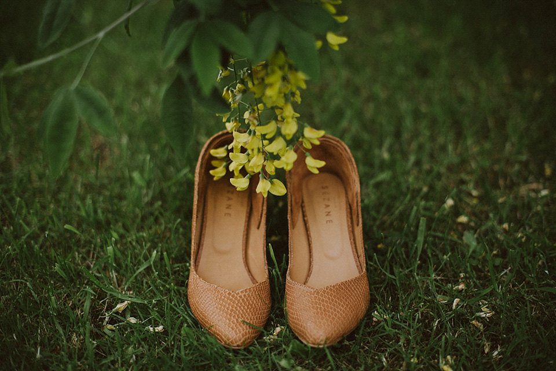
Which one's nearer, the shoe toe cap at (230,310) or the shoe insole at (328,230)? The shoe toe cap.
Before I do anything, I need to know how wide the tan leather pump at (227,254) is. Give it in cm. 7.8 centimetres.
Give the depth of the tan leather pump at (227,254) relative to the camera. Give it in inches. 21.3 inches.
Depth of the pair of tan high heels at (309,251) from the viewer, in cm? 54.4 centimetres.
